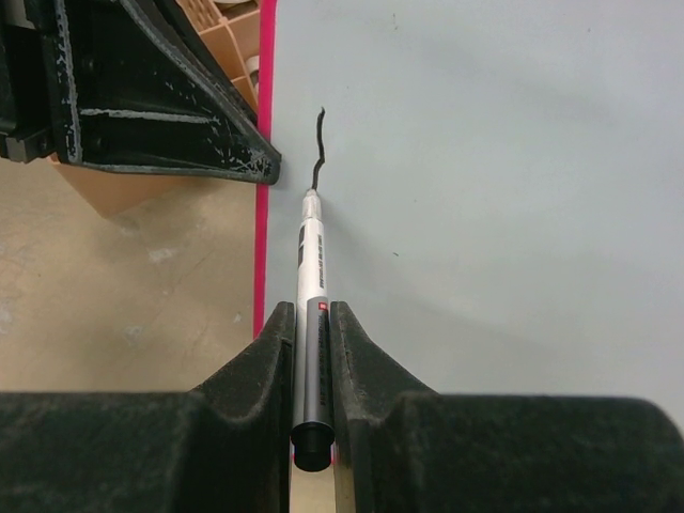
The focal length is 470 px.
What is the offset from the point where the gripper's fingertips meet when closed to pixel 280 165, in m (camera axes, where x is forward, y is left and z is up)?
(0.053, 0.018, 0.057)

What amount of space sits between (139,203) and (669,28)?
14.85 inches

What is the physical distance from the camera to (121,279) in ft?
1.239

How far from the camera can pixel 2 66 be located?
0.149 m

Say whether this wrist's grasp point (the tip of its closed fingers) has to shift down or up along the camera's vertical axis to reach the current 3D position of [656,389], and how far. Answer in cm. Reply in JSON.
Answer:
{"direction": "down", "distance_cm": 5.6}

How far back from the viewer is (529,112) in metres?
0.189

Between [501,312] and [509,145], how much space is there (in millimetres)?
88

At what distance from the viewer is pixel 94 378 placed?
1.141ft

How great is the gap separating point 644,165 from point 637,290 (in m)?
0.065

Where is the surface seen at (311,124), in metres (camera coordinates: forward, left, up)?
(0.195, 0.013, 0.055)

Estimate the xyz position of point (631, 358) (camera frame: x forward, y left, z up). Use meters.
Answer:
(0.252, -0.153, -0.054)

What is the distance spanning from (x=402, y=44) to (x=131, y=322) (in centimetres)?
30.1

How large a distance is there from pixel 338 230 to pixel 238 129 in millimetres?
66

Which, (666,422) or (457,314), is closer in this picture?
(666,422)

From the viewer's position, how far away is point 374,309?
0.804ft

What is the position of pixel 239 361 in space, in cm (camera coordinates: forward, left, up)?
(9.3, 2.1, -2.1)

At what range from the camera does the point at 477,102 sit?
188mm

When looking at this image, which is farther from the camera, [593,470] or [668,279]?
[668,279]

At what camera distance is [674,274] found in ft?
0.734

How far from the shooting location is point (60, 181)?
0.404m

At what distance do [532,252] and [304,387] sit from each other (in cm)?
15.3

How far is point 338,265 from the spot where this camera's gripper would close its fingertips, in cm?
8.4

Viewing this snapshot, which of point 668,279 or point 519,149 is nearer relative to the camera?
point 519,149

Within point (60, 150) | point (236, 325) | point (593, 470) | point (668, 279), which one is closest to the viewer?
point (593, 470)

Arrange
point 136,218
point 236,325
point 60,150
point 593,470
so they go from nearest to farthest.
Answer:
point 593,470 < point 60,150 < point 236,325 < point 136,218

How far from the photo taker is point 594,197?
8.11 inches

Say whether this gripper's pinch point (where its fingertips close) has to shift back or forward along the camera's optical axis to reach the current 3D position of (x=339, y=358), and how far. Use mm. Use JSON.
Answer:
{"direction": "back", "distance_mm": 50}
